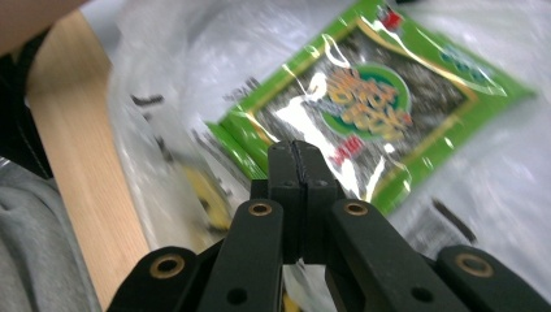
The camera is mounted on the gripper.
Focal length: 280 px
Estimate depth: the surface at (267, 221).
6.7 cm

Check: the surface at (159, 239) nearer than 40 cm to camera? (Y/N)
Y

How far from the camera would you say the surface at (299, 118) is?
17.0 cm

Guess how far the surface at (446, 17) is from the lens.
18.7 cm

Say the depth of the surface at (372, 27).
17.5 cm

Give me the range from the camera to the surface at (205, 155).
18.5 cm

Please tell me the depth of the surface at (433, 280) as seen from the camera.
5.0 cm

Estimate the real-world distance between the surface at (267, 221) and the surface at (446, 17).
19.9 cm

